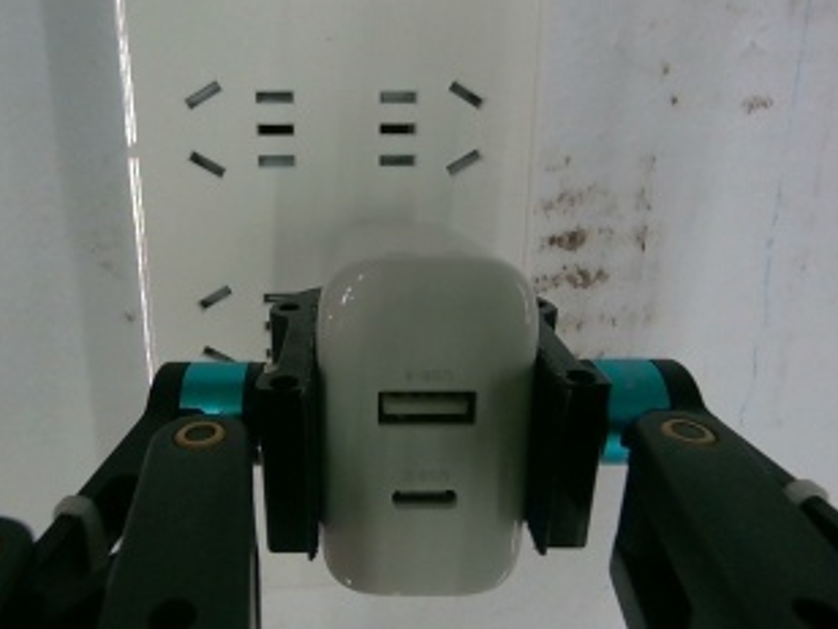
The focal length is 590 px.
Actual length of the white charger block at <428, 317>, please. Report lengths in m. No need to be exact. roughly 0.05 m
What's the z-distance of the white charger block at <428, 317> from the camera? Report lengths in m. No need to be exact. roughly 0.08 m
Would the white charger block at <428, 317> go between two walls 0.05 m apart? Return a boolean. true
